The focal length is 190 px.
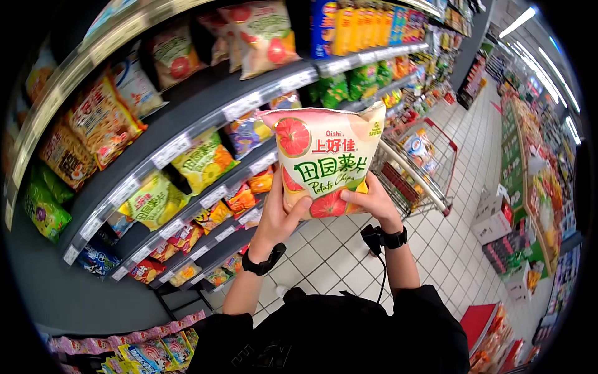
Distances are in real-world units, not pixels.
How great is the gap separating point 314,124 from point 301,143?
29 millimetres

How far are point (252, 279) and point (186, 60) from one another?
603 millimetres

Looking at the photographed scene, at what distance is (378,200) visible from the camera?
30.8 cm

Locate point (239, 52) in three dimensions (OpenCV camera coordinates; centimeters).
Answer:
(-14.8, -35.3, 40.3)

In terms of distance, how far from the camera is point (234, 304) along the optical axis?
0.343 metres

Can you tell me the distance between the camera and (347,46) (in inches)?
18.37

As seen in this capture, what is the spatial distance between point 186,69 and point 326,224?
1.474 metres

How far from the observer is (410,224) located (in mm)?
1561

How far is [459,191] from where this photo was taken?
1780mm

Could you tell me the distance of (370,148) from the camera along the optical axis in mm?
261

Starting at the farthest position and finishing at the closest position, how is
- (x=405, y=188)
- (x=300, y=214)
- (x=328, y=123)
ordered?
1. (x=405, y=188)
2. (x=300, y=214)
3. (x=328, y=123)

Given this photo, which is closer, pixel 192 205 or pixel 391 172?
pixel 192 205

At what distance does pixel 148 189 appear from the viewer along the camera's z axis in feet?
1.158

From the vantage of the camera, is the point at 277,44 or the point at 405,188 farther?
the point at 405,188

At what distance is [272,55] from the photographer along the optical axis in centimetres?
38.4

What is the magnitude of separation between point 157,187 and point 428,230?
207.9 cm

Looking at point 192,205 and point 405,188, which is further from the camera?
point 405,188

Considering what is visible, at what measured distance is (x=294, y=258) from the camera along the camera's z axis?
1.458 meters

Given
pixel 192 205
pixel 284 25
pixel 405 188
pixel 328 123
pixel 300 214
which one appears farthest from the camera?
pixel 405 188

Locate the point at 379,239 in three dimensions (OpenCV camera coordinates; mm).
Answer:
(174, 109, 363)

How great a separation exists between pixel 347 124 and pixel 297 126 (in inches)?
2.57

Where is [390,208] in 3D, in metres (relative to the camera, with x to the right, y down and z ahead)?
(0.172, 0.040, 0.318)

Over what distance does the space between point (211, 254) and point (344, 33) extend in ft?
3.680
